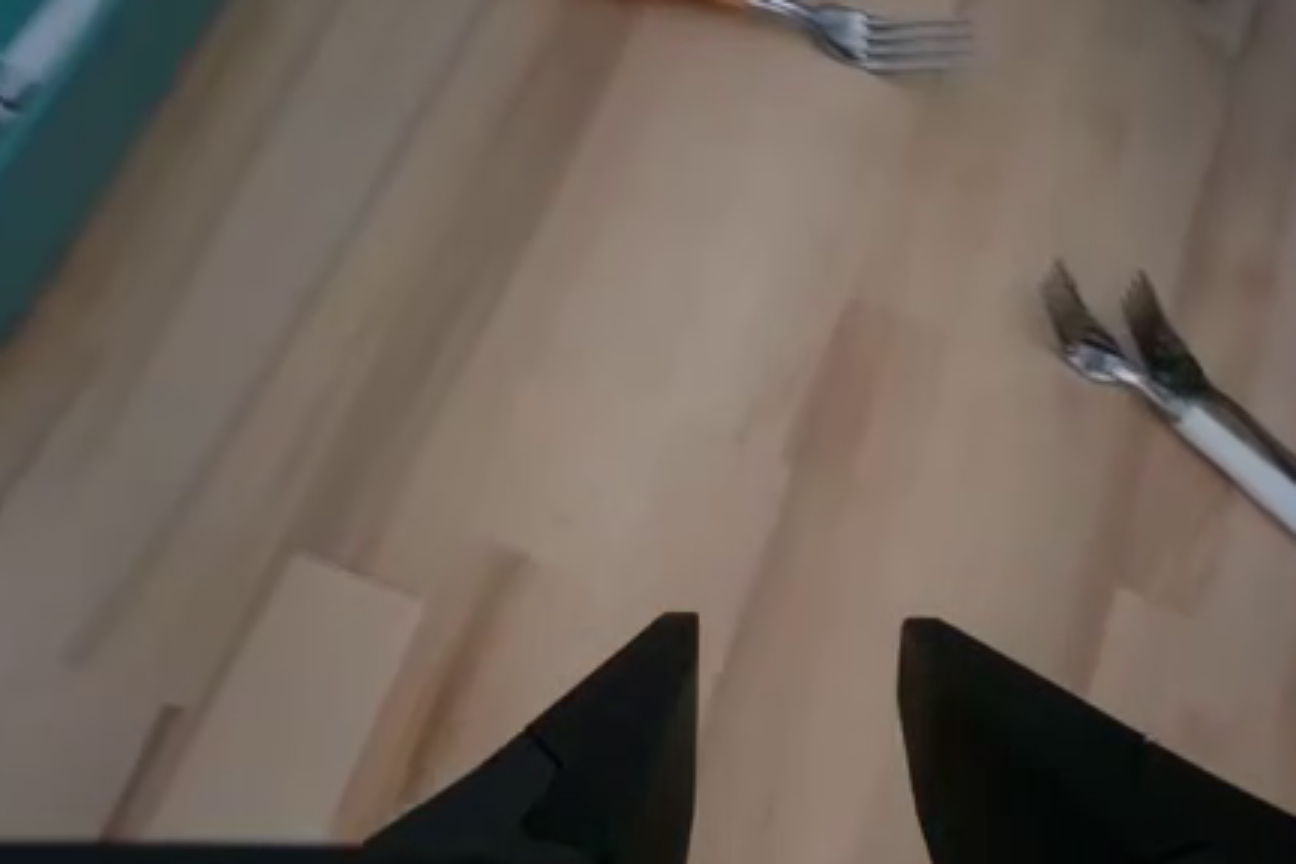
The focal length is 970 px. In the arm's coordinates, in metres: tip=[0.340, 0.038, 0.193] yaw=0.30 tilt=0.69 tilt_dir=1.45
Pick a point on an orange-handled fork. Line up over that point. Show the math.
Orange-handled fork: at (892, 46)
Where the gripper would land: (552, 734)
Offset right in the image ~ 0.120 m
Offset up in the image ~ 0.269 m
Image right, in the arm's axes = (cos(yaw), sin(yaw)) = (cos(0.30), sin(0.30)) = (0.955, 0.296)
Image up, in the arm's axes = (-sin(yaw), cos(yaw)) = (-0.296, 0.955)
Move = offset right * image right + offset up * image up = 0.120 * (0.955, 0.296) + 0.269 * (-0.296, 0.955) = (0.035, 0.292) m
Goal = tip + move = (0.340, 0.038) + (0.035, 0.292) = (0.375, 0.330) m
Length of the move = sqrt(0.035**2 + 0.292**2) = 0.294 m
Lined up already (within 0.02 m)? 0.294 >= 0.02, so no
